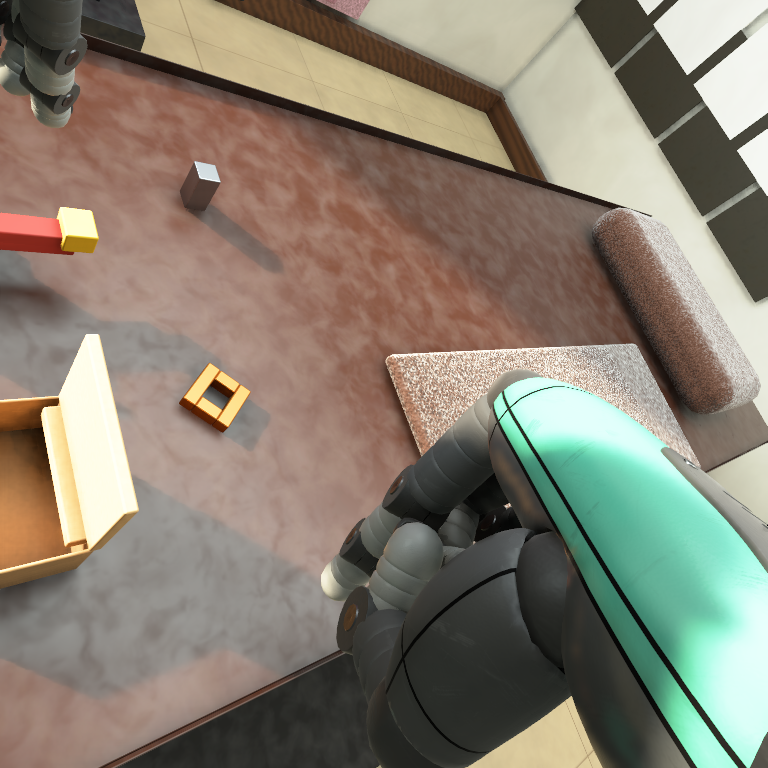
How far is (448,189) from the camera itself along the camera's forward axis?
1.238 metres

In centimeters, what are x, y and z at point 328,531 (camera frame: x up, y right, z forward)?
(-17.7, -6.7, 67.4)

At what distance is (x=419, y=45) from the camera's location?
9.651 ft

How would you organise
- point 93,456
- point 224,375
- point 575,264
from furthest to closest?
point 575,264
point 224,375
point 93,456

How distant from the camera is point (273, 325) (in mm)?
766

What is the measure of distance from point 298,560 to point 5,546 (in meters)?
0.282

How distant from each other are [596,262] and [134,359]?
4.324 feet

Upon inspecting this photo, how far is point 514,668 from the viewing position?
0.091 m

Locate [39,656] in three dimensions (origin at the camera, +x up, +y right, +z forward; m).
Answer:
(-0.224, -0.283, 0.460)

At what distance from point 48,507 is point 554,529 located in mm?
536

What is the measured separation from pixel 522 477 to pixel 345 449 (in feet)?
2.111

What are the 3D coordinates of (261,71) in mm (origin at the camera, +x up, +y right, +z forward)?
(1269, -497, 2279)

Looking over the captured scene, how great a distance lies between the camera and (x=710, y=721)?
0.063 metres

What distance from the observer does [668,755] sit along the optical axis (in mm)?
65

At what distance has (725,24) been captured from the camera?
2.553 meters

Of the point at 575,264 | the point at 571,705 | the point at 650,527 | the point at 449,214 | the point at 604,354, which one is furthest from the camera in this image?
the point at 571,705

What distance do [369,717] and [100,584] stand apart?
0.481 meters

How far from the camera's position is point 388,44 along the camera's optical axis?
280.5cm

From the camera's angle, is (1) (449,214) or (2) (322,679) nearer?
(1) (449,214)

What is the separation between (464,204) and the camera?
125.2 centimetres

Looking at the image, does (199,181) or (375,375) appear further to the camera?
(375,375)

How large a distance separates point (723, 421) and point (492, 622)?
178.5cm

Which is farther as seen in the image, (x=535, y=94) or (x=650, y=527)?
(x=535, y=94)
